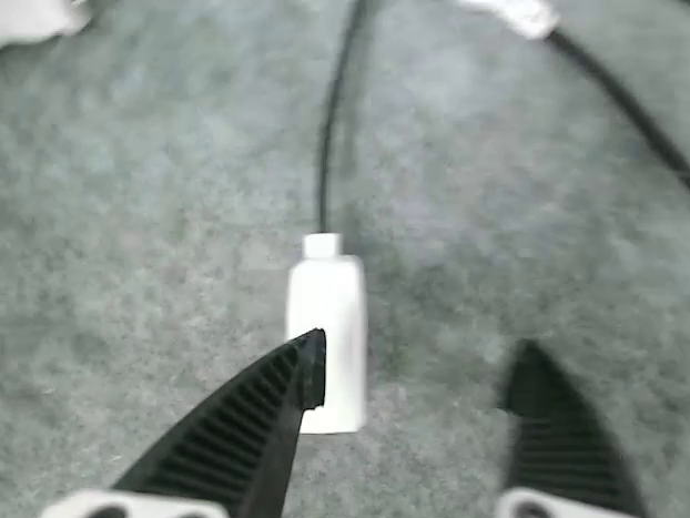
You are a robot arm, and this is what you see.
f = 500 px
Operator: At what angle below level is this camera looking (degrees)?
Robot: About 86 deg
